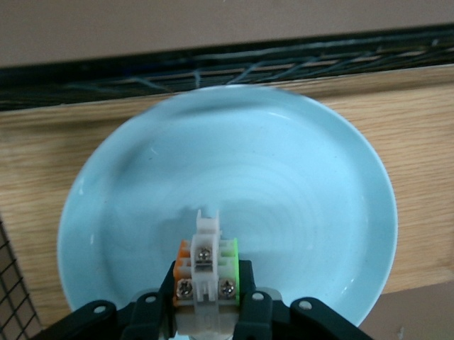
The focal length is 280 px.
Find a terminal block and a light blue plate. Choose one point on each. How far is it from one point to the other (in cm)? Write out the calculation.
Terminal block: at (206, 269), depth ≈ 11.9 cm
Light blue plate: at (296, 183), depth ≈ 16.2 cm
Offset across the image ≈ 6.1 cm
Depth offset = 16.2 − 11.9 = 4.3 cm
Straight-line distance = √(offset across the image² + depth offset²) = √(6.1² + 4.3²) = 7.5 cm
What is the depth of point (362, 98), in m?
0.155
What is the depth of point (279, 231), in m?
0.170
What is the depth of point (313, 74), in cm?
12.8
